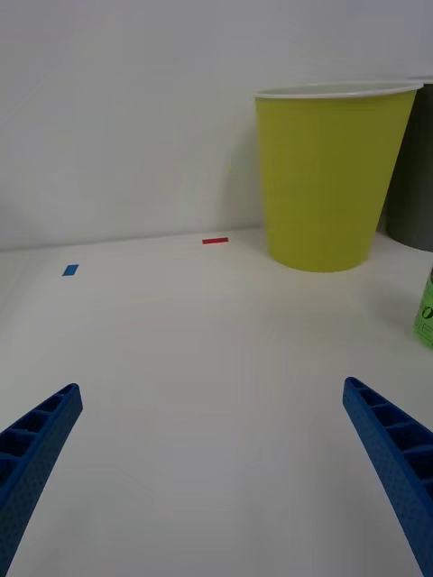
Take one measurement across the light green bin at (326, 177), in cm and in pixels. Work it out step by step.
Actual size ≈ 27.6 cm
Edges: (343, 84), (356, 266)
Size in pixels = sqrt((356 - 343)^2 + (266 - 84)^2) = 182 px
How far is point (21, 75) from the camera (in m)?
0.506
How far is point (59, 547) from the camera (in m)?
0.221
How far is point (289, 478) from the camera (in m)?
0.252
